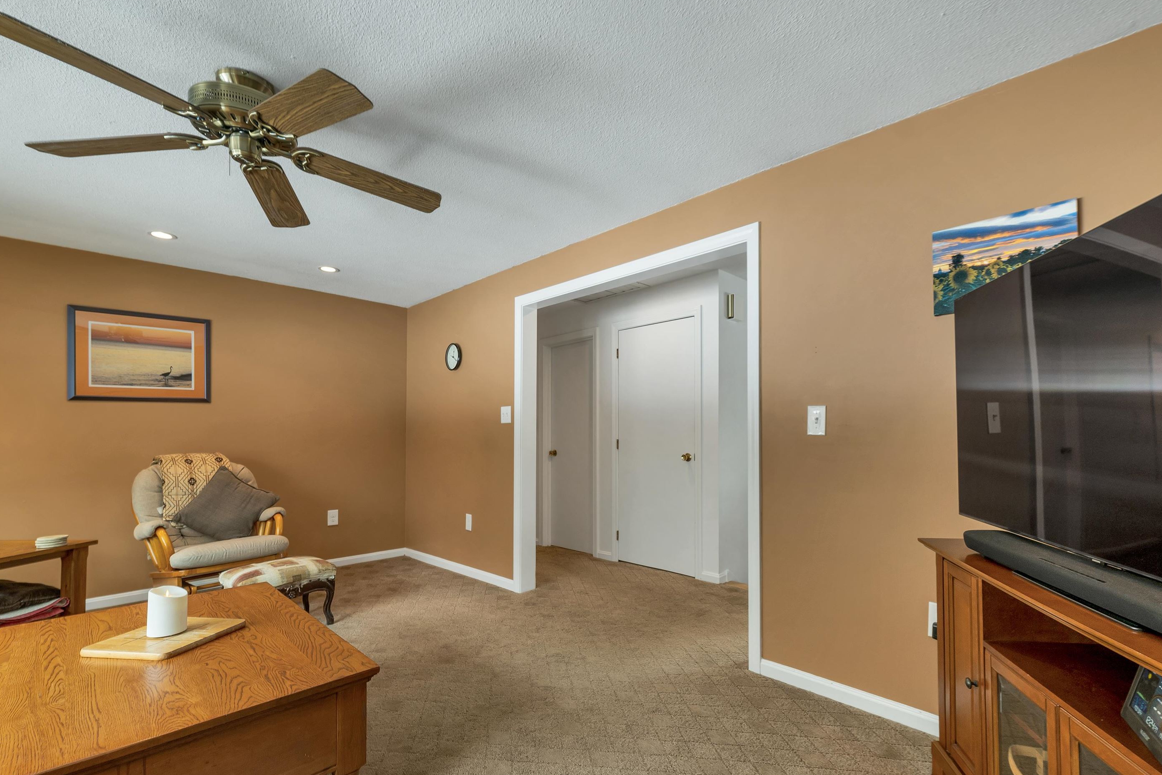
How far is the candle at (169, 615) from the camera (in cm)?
162.3
